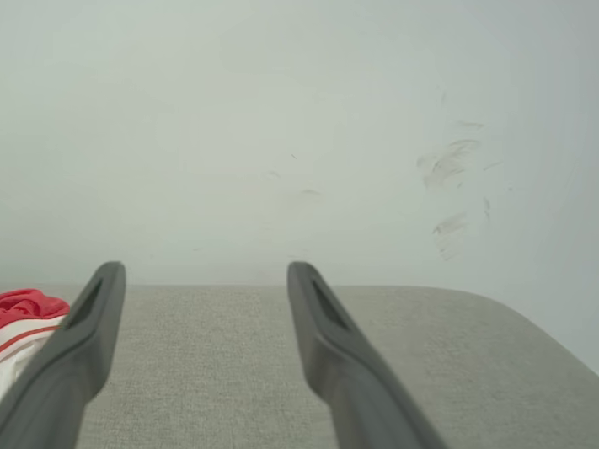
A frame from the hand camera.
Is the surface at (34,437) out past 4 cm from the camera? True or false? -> true
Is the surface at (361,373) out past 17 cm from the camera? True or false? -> false
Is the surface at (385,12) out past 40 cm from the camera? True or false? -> true
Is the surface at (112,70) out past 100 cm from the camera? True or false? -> false
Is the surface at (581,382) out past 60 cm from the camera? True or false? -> false
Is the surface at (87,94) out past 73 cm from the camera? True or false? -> false
